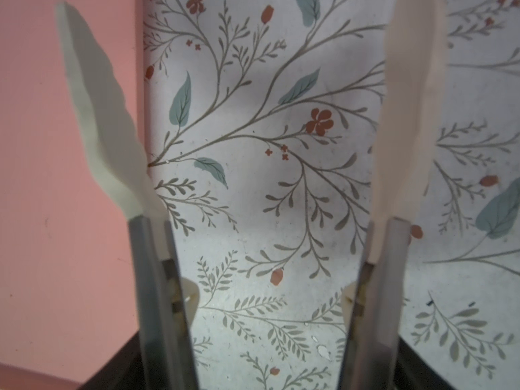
The gripper should point straight at the flat pink tray near (33,160). How far must it move in each in-plane direction?
17.4 cm to the left; 2.4 cm up.
How far does the hand need to go straight ahead to be even with the flat pink tray near (33,160)?
9.9 cm.
